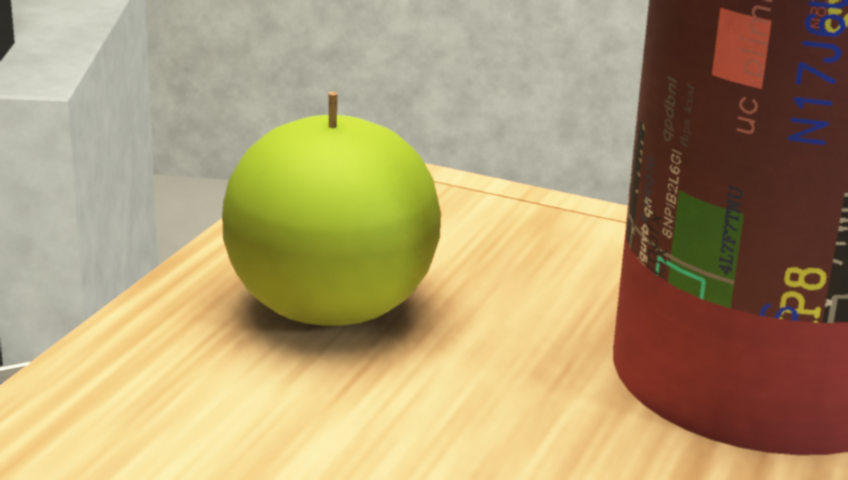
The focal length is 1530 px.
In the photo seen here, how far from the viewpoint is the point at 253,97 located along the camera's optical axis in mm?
3399

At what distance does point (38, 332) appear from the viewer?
6.840 ft

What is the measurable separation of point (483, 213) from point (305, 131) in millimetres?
108

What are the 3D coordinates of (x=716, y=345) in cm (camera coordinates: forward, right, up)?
(39.5, 7.5, -2.7)

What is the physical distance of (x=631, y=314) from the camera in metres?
0.420

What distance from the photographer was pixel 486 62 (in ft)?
10.851

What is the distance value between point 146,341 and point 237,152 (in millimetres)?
3049

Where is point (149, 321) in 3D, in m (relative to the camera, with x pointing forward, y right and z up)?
(0.452, -0.081, -0.024)

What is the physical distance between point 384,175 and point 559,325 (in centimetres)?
7.5

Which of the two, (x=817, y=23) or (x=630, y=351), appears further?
(x=630, y=351)

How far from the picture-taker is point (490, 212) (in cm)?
52.7

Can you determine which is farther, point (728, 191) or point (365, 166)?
point (365, 166)

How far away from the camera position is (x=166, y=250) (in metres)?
3.174

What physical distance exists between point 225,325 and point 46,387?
58mm

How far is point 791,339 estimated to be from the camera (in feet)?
1.269

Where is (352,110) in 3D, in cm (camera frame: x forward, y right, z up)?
(338.9, -15.8, 28.6)

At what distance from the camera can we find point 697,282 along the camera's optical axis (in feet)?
1.286

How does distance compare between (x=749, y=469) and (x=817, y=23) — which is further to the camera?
(x=749, y=469)

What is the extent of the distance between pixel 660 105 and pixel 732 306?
54mm

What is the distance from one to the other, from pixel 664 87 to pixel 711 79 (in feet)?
0.059

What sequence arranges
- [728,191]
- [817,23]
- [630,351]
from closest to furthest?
[817,23] → [728,191] → [630,351]

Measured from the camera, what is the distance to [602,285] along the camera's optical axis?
48.2 centimetres

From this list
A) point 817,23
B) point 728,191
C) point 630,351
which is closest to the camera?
point 817,23
